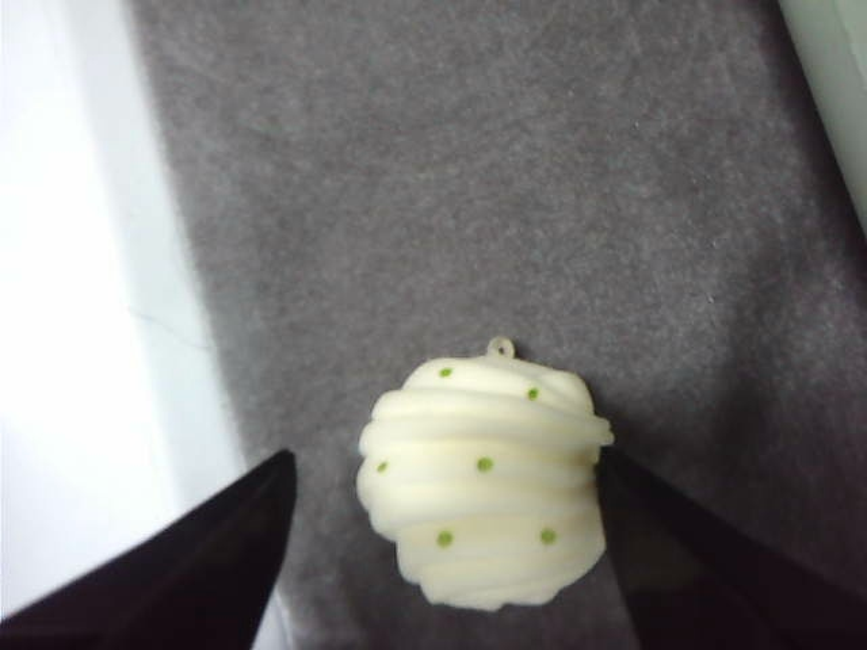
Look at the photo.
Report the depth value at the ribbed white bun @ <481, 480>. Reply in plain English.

It's 116 mm away.

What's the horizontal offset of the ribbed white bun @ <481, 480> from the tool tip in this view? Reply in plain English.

It comes to 6 mm to the right.

